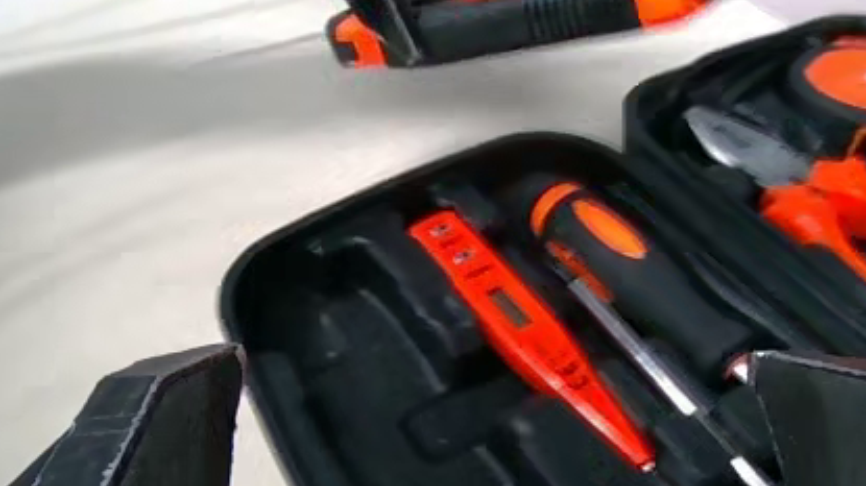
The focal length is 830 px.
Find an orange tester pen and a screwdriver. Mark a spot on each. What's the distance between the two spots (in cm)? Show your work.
Orange tester pen: pixel (508, 322), depth ≈ 23.0 cm
Screwdriver: pixel (624, 270), depth ≈ 23.9 cm
Gap in the image plane ≈ 3.8 cm
Depth gap = 23.9 - 23.0 = 0.9 cm
Distance = sqrt(gap in the image plane^2 + depth gap^2) = sqrt(3.8^2 + 0.9^2) = 3.9 cm
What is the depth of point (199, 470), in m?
0.084
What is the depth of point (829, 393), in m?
0.084
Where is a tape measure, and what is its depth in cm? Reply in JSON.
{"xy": [852, 71], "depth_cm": 29.0}
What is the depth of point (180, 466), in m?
0.078
